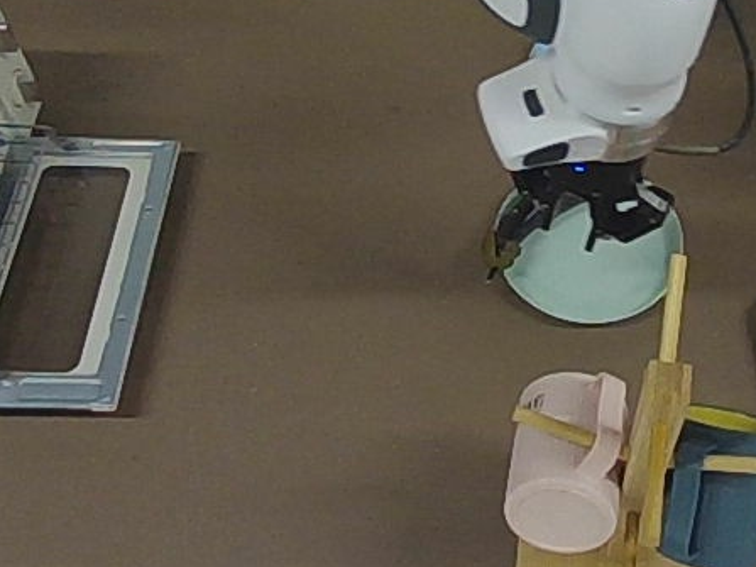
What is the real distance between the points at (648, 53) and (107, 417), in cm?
60.5
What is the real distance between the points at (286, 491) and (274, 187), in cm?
32.0
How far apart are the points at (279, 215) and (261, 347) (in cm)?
14.5
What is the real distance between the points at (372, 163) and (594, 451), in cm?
49.6
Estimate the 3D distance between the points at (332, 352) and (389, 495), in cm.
14.7
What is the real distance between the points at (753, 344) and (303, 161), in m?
0.489
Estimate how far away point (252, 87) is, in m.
1.140
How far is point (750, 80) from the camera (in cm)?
116.4
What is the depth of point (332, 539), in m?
0.861
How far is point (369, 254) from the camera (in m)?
1.020
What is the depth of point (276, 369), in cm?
94.8
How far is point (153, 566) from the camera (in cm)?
84.5
